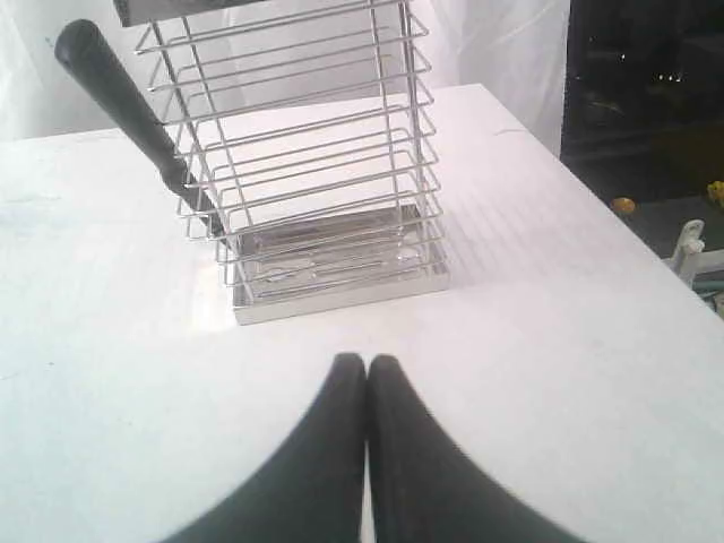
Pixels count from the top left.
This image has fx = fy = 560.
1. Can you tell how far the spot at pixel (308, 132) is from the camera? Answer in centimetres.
Roughly 63.0 cm
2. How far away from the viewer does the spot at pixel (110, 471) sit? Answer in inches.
Roughly 11.7 in
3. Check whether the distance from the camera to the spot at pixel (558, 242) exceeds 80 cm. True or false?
False
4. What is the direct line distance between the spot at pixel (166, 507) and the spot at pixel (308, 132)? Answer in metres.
Roughly 0.439 m
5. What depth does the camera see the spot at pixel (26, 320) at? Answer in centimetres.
Roughly 40.8 cm
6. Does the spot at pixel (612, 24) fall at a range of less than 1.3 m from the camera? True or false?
False
